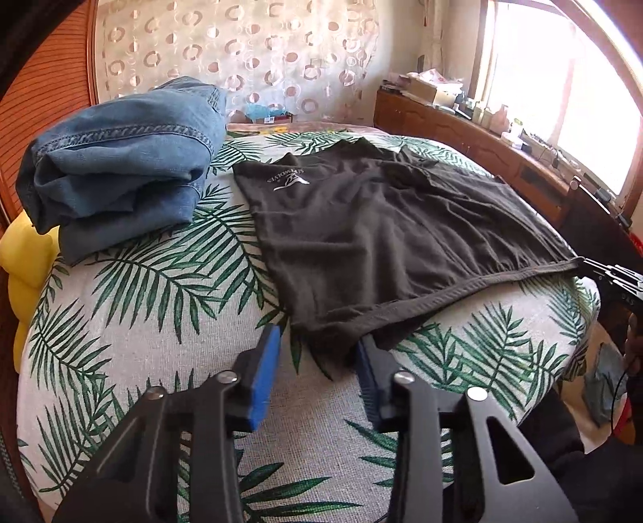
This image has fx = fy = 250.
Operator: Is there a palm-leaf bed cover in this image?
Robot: Yes.
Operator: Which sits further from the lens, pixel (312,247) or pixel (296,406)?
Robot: Pixel (312,247).
